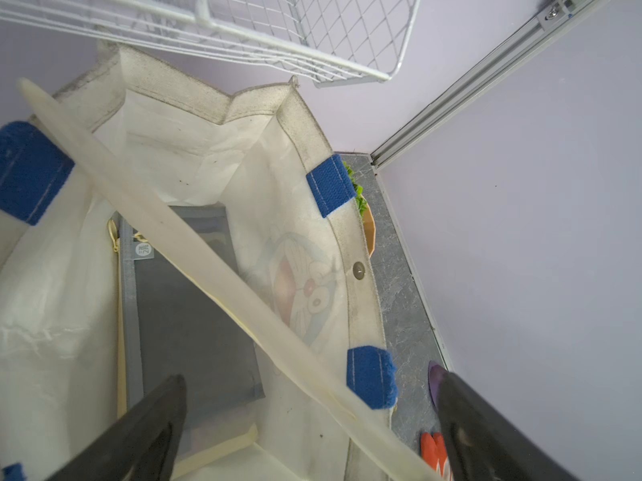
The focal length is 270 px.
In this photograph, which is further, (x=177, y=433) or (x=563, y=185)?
(x=563, y=185)

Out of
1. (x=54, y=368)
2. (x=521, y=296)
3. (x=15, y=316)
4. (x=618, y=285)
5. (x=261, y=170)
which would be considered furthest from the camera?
(x=521, y=296)

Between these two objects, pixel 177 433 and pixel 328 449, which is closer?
pixel 177 433

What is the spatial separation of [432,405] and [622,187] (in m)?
0.437

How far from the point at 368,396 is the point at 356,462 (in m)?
0.036

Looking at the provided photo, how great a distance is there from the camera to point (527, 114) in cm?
47.2

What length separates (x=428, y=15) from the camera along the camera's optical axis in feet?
1.165

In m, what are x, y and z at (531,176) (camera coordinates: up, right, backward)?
(0.103, 0.355, -0.483)

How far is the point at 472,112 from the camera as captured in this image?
52.8 cm

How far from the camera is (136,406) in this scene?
74 mm

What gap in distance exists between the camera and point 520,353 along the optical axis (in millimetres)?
536

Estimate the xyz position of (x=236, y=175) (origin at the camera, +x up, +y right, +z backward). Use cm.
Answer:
(7.1, -9.9, -30.8)

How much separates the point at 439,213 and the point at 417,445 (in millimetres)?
413

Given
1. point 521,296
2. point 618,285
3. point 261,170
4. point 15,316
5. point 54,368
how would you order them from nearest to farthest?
1. point 15,316
2. point 54,368
3. point 261,170
4. point 618,285
5. point 521,296

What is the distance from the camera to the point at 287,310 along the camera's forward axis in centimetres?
28.0

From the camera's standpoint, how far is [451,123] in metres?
0.558

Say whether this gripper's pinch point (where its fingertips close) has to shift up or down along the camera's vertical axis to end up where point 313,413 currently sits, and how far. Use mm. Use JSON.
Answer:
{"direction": "down", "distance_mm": 75}

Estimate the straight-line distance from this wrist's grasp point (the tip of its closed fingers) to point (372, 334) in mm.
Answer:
110

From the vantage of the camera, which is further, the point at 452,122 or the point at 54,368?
the point at 452,122

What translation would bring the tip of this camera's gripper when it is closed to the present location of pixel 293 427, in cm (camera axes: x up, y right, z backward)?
(-10.2, -1.9, -13.8)

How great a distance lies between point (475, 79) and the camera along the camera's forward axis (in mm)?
494

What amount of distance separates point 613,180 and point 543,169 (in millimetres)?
82

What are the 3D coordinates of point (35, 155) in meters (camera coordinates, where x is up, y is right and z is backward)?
(0.037, -0.133, -0.118)

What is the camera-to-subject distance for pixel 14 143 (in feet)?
0.357

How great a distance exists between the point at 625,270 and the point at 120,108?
639 millimetres

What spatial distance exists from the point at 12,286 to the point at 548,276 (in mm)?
652

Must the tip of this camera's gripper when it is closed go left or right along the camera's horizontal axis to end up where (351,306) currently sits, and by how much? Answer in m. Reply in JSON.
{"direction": "right", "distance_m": 0.029}
